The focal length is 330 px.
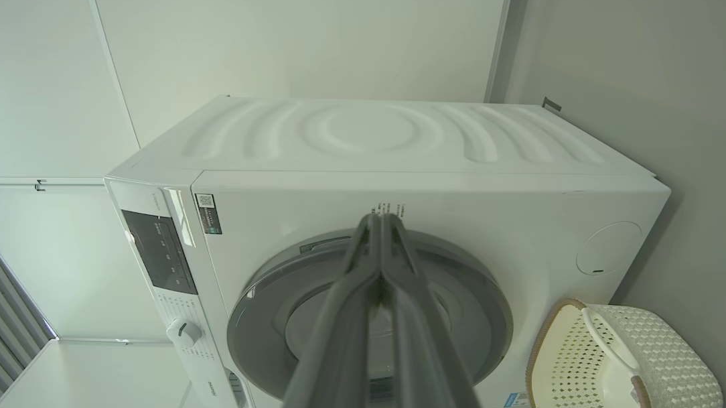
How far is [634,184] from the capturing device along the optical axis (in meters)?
0.426

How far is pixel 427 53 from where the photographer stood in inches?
36.22

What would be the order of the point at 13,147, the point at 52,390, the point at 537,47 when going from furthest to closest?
the point at 52,390
the point at 13,147
the point at 537,47

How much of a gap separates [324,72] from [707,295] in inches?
35.62

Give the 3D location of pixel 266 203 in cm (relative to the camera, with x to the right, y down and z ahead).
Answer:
(-11.3, -0.1, 39.3)

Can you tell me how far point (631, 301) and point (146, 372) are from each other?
1552mm

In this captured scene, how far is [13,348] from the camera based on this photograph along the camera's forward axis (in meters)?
1.218

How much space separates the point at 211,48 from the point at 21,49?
0.509m

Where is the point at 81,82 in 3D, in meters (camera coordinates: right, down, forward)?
(-0.781, -0.338, 0.889)

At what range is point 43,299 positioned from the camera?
1.272m

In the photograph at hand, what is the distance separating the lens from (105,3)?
2.597 ft

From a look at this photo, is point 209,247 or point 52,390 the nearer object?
point 209,247

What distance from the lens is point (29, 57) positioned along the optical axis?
0.844 metres

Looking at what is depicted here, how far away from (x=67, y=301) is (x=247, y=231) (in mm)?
1377

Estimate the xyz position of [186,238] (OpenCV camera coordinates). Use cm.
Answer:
(-22.1, 4.3, 41.8)

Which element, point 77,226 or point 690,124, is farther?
point 77,226

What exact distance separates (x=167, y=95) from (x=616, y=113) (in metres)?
1.069

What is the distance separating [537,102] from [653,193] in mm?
435

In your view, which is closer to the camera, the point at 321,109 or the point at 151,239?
the point at 151,239

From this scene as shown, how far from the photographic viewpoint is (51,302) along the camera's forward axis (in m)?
1.280

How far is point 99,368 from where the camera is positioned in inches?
50.11

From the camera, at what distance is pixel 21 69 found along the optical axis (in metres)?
0.855

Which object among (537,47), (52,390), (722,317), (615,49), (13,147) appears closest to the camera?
(722,317)
